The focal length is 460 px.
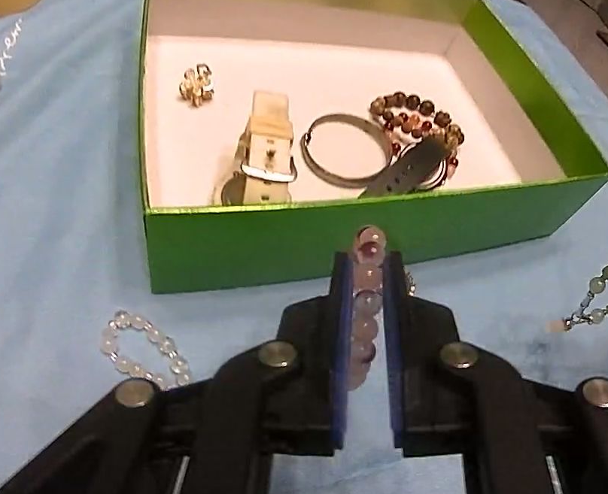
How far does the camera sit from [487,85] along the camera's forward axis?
0.346 meters

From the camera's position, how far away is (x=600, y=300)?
0.937ft

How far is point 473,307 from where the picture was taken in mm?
259

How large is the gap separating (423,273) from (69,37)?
0.293 metres

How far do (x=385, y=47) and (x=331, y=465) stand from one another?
32.6 cm

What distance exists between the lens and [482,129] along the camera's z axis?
1.143ft

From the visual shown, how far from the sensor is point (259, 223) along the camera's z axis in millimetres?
180

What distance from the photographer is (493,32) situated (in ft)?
1.066

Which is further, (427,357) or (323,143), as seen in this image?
(323,143)

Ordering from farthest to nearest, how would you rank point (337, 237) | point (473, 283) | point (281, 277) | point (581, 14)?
point (581, 14), point (473, 283), point (281, 277), point (337, 237)

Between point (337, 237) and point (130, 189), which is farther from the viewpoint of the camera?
point (130, 189)

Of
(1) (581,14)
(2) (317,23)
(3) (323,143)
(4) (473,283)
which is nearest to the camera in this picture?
(4) (473,283)

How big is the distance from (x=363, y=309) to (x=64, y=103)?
23.4 cm

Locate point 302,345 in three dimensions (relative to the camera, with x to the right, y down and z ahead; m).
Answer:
(-0.001, 0.020, 0.092)

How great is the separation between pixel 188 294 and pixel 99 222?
6.0 centimetres

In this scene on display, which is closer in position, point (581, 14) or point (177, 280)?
point (177, 280)

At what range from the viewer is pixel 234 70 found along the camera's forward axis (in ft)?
1.008

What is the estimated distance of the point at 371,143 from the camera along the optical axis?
1.007 ft

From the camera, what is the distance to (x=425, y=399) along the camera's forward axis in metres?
0.075

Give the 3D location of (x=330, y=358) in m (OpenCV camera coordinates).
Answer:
(0.005, 0.022, 0.088)

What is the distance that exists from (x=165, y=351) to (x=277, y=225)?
3.23 inches

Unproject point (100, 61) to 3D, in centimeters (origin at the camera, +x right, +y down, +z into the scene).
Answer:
(-14.5, -11.9, 27.9)

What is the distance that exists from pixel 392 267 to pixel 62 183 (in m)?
0.197
